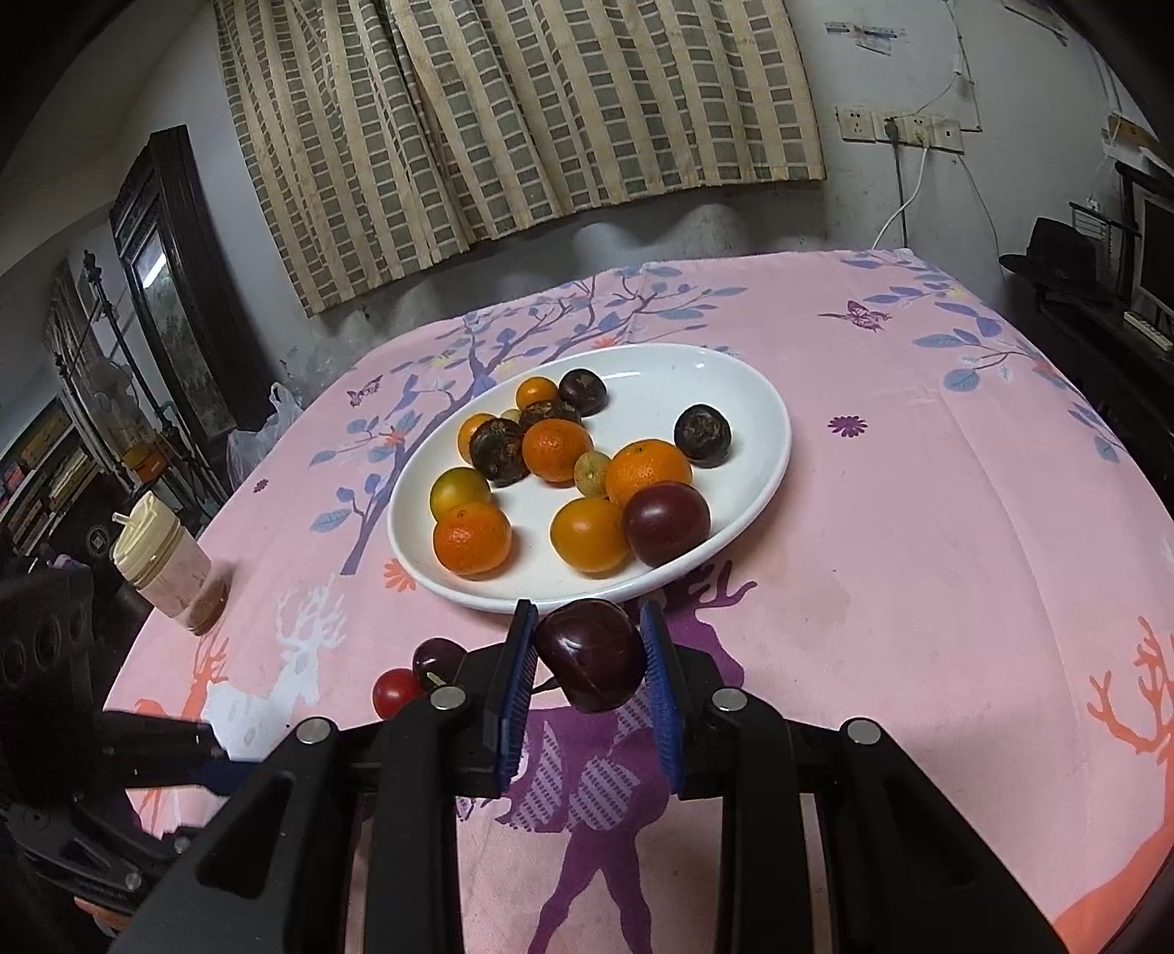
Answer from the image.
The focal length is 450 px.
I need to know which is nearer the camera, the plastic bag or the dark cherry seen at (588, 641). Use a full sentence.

Looking at the plastic bag and the dark cherry seen at (588, 641), what sits nearer the lens is the dark cherry.

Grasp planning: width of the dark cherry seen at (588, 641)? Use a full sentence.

The real-world width of the dark cherry seen at (588, 641) is close to 24 millimetres.

